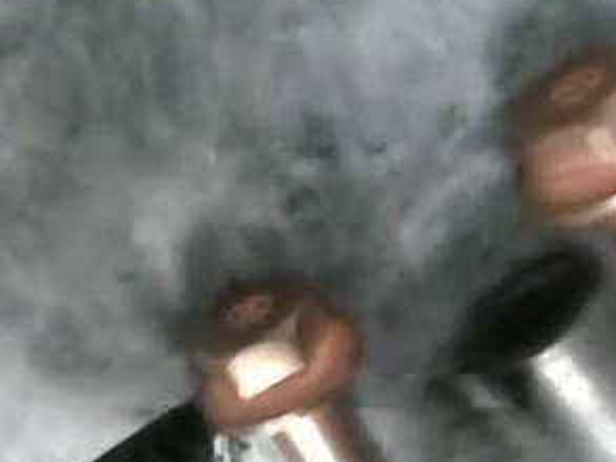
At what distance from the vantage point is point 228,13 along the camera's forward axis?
0.128 meters

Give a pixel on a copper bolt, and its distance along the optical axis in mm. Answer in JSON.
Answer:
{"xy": [312, 450], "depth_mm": 132}

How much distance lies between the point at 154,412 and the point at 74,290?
2.3 cm

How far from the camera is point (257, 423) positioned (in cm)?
12.8

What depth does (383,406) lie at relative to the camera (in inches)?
5.75

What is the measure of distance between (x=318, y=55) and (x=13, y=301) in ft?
0.189

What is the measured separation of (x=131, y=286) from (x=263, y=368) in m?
0.027

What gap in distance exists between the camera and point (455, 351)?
0.469 ft

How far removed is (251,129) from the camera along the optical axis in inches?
5.24

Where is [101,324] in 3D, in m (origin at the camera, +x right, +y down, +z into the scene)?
(-0.031, 0.014, 0.141)

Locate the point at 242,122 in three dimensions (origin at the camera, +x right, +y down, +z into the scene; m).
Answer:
(-0.009, -0.015, 0.133)

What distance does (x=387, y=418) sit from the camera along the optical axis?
146 millimetres

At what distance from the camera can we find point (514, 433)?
0.384ft

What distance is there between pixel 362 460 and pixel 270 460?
0.018m

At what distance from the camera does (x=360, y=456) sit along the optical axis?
0.447ft
